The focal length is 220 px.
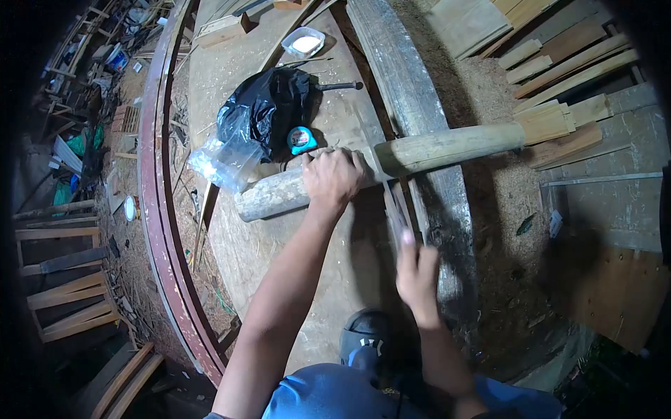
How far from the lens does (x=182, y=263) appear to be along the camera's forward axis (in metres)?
0.550

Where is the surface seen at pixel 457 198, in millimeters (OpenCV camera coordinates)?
(291, -28, 463)

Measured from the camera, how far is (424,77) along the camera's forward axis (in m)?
0.460

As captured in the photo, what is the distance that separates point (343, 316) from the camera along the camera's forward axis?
483mm

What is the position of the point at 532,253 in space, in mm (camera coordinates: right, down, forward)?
(1295, 279, 969)

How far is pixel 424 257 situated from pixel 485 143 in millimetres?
320

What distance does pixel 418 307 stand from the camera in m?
0.275

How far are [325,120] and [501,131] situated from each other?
43.1 cm

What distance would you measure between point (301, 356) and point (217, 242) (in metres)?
0.377

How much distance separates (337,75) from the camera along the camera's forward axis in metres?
0.469

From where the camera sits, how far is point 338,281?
484 mm

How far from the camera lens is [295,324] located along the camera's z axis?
0.278 metres

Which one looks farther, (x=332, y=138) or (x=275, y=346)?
(x=332, y=138)

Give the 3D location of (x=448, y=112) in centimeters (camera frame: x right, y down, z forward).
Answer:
(60.9, -53.6, 98.1)

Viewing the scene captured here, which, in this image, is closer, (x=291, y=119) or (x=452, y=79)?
(x=291, y=119)

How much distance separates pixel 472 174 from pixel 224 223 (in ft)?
3.539

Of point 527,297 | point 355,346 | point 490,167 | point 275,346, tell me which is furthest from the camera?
point 527,297

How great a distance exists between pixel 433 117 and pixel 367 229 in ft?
1.054

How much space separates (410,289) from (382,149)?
0.258m

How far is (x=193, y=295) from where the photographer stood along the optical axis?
54.8 cm

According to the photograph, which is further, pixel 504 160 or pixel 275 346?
pixel 504 160

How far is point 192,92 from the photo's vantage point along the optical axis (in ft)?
1.588

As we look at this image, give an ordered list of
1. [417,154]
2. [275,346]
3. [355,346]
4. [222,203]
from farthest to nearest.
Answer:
[222,203]
[355,346]
[417,154]
[275,346]
